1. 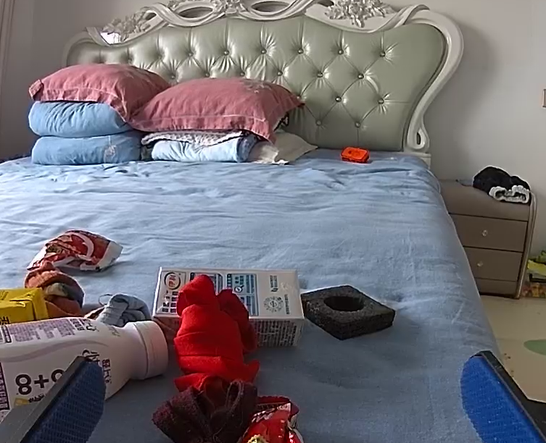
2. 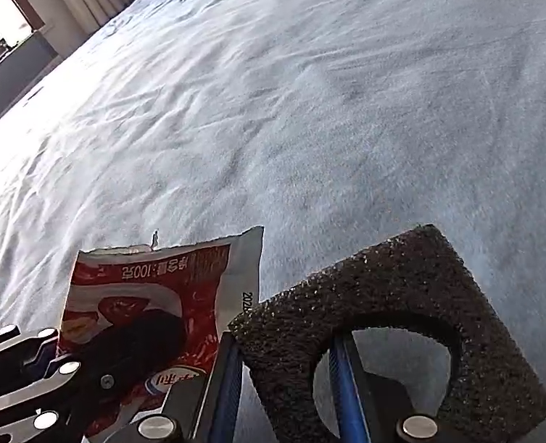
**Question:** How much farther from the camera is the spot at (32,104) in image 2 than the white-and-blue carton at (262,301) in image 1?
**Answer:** 78.4 centimetres.

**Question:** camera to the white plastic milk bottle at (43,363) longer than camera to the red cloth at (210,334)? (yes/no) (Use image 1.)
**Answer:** No.

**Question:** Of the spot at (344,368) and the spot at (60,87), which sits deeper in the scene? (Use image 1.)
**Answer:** The spot at (60,87).

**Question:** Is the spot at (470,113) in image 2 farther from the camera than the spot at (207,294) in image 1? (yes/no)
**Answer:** No.

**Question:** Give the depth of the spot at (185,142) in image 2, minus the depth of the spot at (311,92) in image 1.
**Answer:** -161.3 centimetres.

